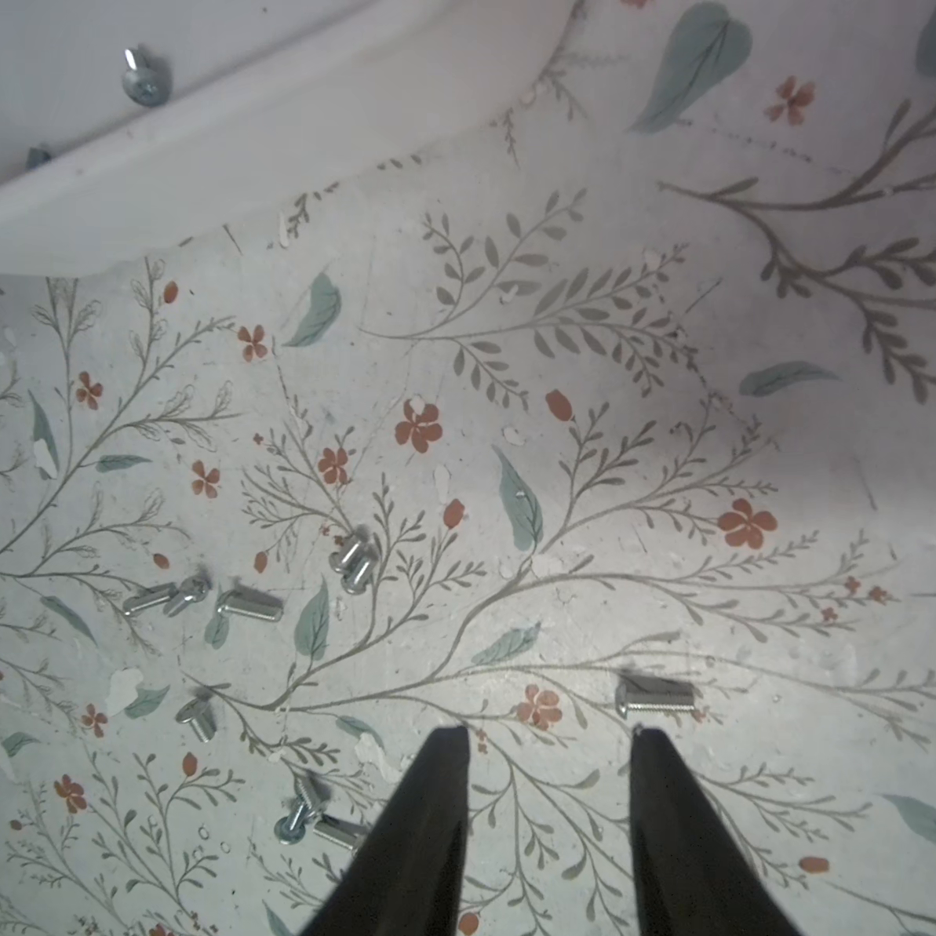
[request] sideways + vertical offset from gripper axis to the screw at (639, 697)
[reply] It's 0.03 m to the right and 0.05 m down in the gripper's frame.
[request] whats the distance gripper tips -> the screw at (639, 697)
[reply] 0.08 m, roughly.
